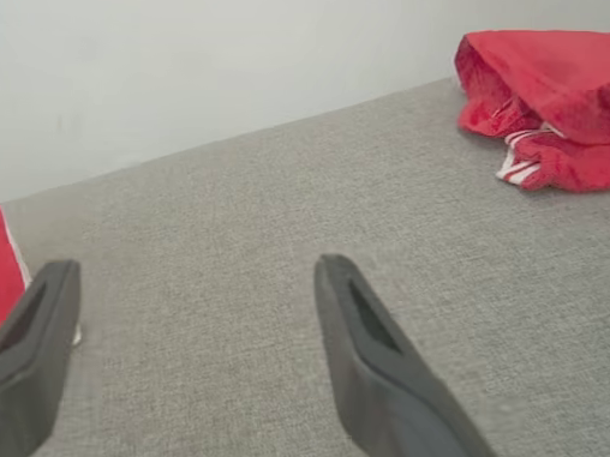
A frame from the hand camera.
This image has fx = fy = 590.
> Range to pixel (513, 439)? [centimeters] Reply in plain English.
The distance from the camera to pixel (513, 439) is 18.6 cm.
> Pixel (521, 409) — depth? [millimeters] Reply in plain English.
Pixel (521, 409) is at a depth of 194 mm.
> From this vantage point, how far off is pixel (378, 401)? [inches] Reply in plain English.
The distance from the camera to pixel (378, 401) is 3.2 in.
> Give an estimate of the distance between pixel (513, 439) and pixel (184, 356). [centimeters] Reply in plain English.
Between pixel (513, 439) and pixel (184, 356), the distance is 12.1 cm.
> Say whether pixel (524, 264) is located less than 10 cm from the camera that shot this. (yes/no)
no
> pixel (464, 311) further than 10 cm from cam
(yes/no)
yes
